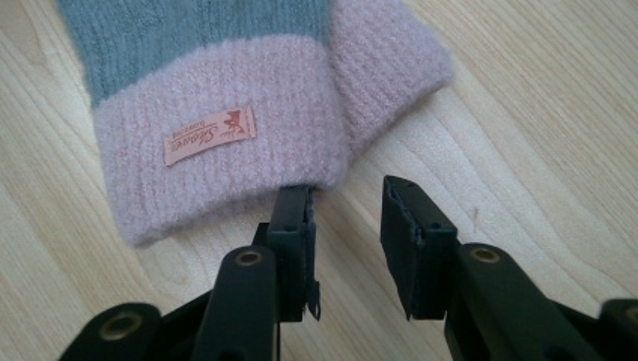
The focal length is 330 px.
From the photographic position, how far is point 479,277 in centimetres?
6.1

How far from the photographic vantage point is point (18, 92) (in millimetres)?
131

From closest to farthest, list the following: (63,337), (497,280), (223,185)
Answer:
(497,280)
(223,185)
(63,337)

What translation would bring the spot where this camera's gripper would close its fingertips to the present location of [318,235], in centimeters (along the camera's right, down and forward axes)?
(-0.9, 1.5, 1.4)

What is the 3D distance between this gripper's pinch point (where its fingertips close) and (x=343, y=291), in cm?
3.7

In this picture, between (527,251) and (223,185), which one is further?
(527,251)

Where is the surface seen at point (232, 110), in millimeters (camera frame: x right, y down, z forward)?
(-26, -21, 101)

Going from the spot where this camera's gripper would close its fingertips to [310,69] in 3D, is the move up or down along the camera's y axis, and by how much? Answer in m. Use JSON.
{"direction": "up", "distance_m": 0.043}

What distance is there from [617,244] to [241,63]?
15.8cm

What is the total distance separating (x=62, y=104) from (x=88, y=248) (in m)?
0.059

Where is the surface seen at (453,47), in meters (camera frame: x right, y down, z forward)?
(0.057, -0.056, 0.138)

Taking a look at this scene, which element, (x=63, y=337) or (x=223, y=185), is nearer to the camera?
(x=223, y=185)

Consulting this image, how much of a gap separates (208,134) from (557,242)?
0.137 meters

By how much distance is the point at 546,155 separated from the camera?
0.435 ft

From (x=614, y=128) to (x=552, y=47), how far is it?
0.042 meters

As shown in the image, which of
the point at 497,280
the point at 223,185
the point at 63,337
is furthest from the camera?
the point at 63,337

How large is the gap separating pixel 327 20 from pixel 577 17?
11.2 cm

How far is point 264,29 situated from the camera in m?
0.110

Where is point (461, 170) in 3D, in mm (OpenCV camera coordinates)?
(57, -4, 131)

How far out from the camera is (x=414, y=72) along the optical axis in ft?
0.377

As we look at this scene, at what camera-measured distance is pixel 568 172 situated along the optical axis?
13.2cm

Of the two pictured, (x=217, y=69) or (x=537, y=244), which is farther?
(x=537, y=244)

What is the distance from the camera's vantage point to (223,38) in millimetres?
109

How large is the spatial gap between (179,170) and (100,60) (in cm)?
5.9

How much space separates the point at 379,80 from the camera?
0.376 ft

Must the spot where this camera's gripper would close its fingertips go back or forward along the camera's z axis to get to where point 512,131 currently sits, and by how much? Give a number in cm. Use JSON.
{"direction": "forward", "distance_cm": 2.1}

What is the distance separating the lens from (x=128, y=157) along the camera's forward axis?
10.6 centimetres
